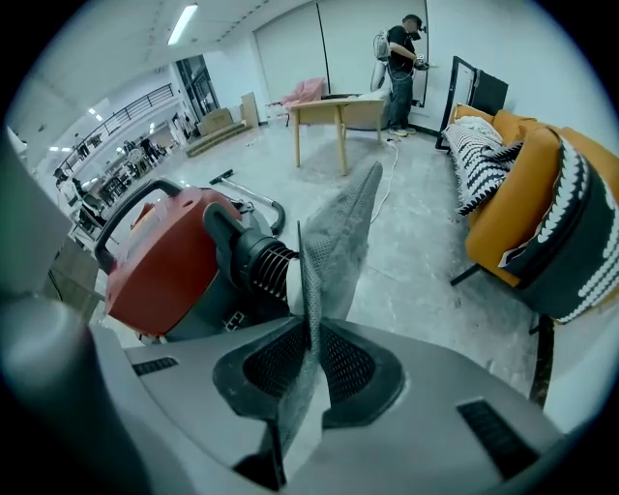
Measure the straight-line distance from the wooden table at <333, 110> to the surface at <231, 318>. approx. 98.4cm
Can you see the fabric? yep
